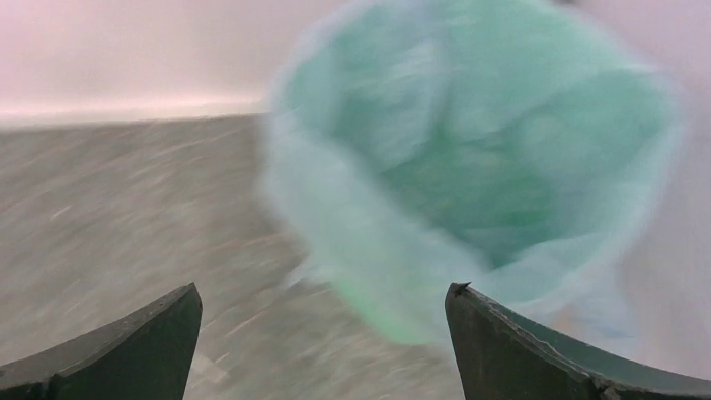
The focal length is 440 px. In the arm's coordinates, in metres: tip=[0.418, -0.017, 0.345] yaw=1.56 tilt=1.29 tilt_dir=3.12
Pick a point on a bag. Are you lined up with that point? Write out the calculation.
Bag: pixel (473, 131)
Going straight down, the gripper lands at: (321, 386)
Gap right in the image ≈ 0.130 m
Gap up in the image ≈ 0.193 m
Image right, in the arm's axes = (cos(yaw), sin(yaw)) = (cos(1.56), sin(1.56)) = (0.011, 1.000)
Image up, in the arm's axes = (-sin(yaw), cos(yaw)) = (-1.000, 0.011)
Move = gap right * image right + gap up * image up = 0.130 * (0.011, 1.000) + 0.193 * (-1.000, 0.011) = (-0.192, 0.132) m
Target = tip + move = (0.418, -0.017) + (-0.192, 0.132) = (0.226, 0.115) m
Length of the move = sqrt((-0.192)^2 + 0.132^2) = 0.233 m
Lined up (within 0.02 m)? 0.233 >= 0.02, so no
